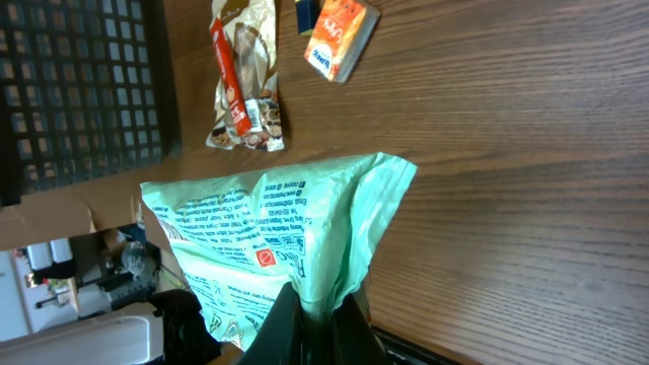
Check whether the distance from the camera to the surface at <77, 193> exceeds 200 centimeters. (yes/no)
no

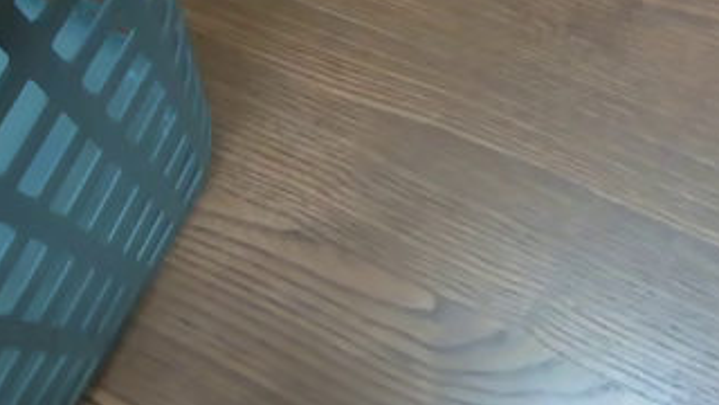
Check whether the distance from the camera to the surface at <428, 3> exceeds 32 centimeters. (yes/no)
yes

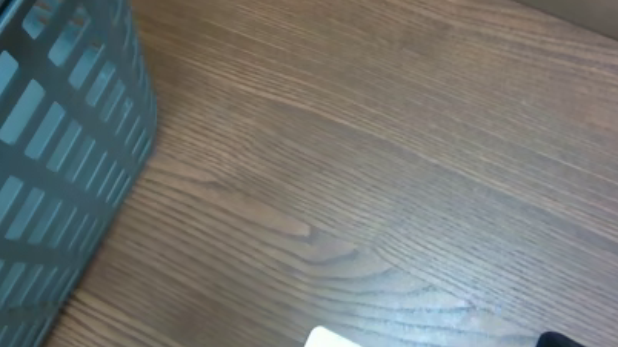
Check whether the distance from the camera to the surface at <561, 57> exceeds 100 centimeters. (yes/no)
no

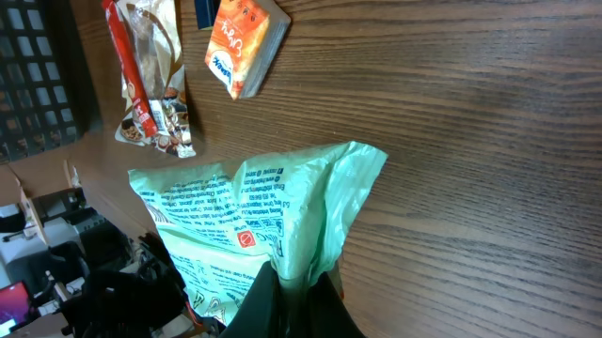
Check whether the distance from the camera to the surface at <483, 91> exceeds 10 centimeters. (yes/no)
yes

